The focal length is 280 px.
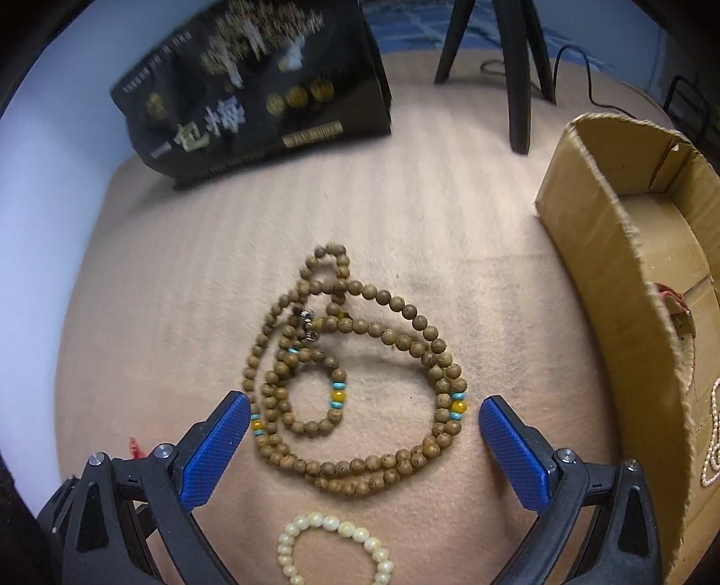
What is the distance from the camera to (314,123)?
165mm

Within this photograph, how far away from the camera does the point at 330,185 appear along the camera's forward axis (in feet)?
0.556

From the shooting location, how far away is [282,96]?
0.480 ft

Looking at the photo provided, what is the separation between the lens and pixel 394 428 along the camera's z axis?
4.43 inches

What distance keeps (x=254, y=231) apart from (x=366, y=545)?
0.635 ft

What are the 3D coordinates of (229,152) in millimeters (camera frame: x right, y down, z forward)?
(-113, -137, 188)

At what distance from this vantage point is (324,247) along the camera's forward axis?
0.500 ft

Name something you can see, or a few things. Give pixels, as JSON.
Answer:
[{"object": "pale yellow bead bracelet", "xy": [333, 549]}, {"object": "pearl strand", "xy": [715, 432]}, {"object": "long brown wooden bead string", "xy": [355, 373]}, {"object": "cardboard box", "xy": [630, 279]}]

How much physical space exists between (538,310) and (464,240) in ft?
0.171

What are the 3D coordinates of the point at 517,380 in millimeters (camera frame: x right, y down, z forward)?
(68, 30, 106)

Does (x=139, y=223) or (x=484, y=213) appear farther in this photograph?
(x=139, y=223)

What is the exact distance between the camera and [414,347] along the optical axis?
0.377 feet

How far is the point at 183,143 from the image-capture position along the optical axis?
17.4cm

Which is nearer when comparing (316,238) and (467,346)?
(467,346)

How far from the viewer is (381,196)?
156mm

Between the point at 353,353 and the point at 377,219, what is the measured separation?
3.01 inches

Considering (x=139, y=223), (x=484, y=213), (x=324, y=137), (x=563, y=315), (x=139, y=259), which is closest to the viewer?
(x=563, y=315)

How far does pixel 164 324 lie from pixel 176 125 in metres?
0.173
